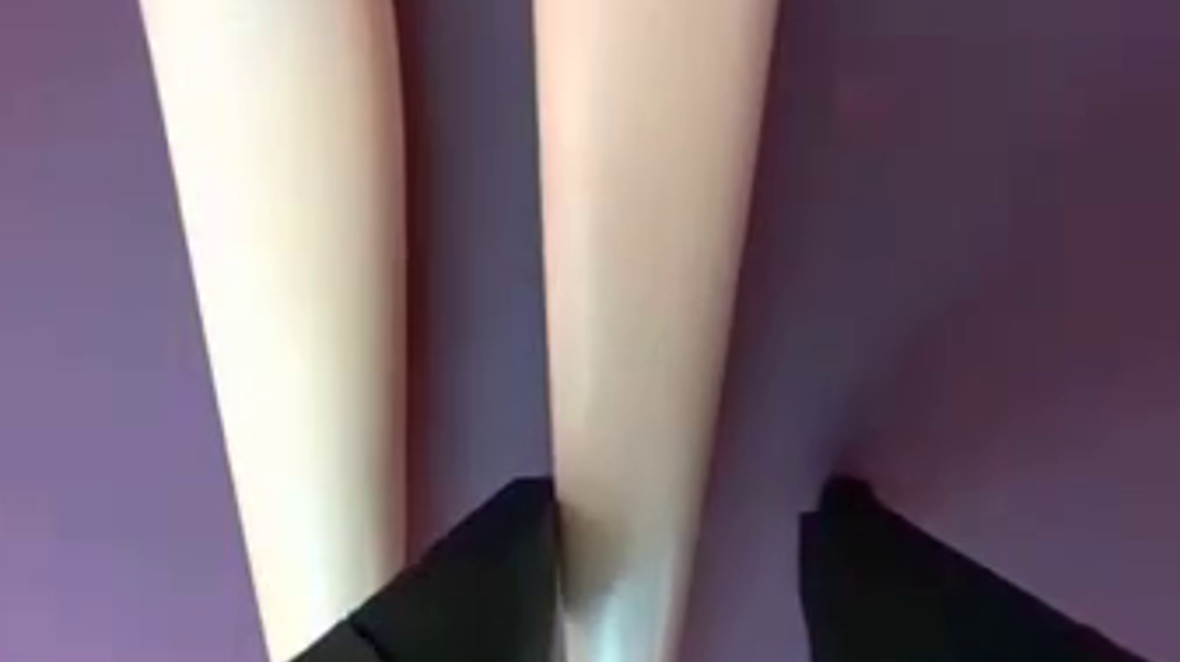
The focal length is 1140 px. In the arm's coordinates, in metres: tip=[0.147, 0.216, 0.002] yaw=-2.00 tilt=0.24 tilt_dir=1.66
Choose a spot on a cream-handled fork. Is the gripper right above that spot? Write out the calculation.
Cream-handled fork: at (649, 194)
Going straight down, the gripper lands at: (674, 527)
Error right in the picture ≈ -0.003 m
Error up in the picture ≈ 0.034 m
Picture right, in the arm's axes = (cos(yaw), sin(yaw)) = (cos(-2.00), sin(-2.00)) = (-0.416, -0.909)
Picture up, in the arm's axes = (-sin(yaw), cos(yaw)) = (0.909, -0.416)
Move = error right × picture right + error up × picture up = -0.003 × (-0.416, -0.909) + 0.034 × (0.909, -0.416) = (0.032, -0.011) m
New position = tip + move = (0.147, 0.216) + (0.032, -0.011) = (0.179, 0.205) m
Length of the move = √(0.032² + (-0.011)²) = 0.034 m
Lined up (within 0.02 m)? 0.034 ≥ 0.02, so no
